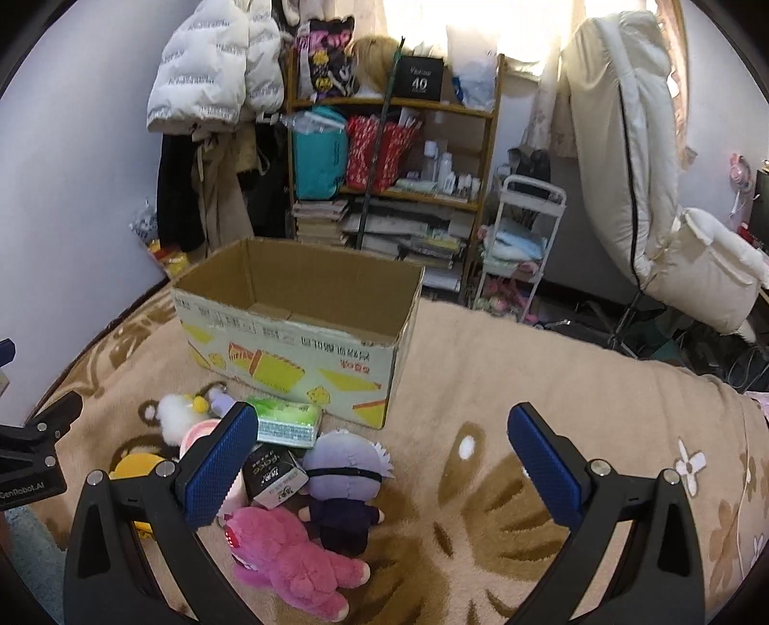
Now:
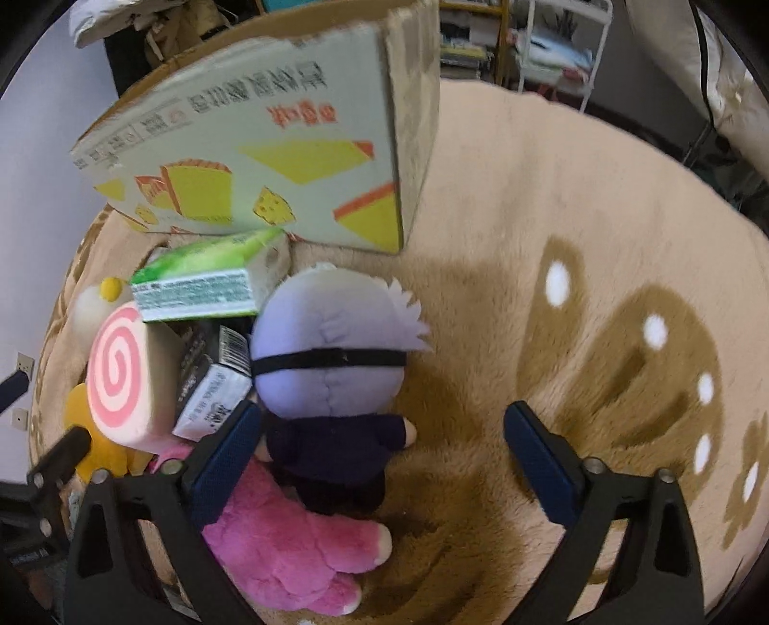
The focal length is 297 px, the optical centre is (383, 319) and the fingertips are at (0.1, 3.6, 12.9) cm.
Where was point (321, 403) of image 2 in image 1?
[344, 491]
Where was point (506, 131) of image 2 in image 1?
[451, 352]
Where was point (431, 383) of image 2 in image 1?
[392, 493]
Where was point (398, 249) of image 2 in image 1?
[380, 427]
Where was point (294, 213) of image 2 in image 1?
[331, 401]
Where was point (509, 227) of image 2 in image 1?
[441, 418]
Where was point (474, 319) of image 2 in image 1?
[417, 464]
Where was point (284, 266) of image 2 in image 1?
[319, 425]
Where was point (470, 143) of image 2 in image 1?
[426, 362]
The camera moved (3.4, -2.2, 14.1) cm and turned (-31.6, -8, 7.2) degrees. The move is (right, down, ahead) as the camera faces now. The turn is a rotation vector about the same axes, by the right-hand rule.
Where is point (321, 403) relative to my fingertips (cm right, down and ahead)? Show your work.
Match in image 1: (344, 491)
Lens distortion: too large to triangulate
Depth ≈ 10.5 cm
Right of the camera ≈ -2.3 cm
Down from the camera ≈ 3.1 cm
Offset = (right, down, depth) - fingertips = (-2.3, 3.1, 10.5) - (0.1, 3.6, 12.9) = (-2.4, -0.5, -2.4) cm
Would the fingertips close on that exact spot? maybe
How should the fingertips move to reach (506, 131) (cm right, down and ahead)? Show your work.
Match in image 1: (451, 352)
Lens distortion: too large to triangulate
Depth ≈ 19.0 cm
Right of the camera ≈ 10.0 cm
Down from the camera ≈ -15.2 cm
Offset = (right, down, depth) - fingertips = (10.0, -15.2, 19.0) - (0.1, 3.6, 12.9) = (9.9, -18.8, 6.1) cm
Would the fingertips close on that exact spot? no
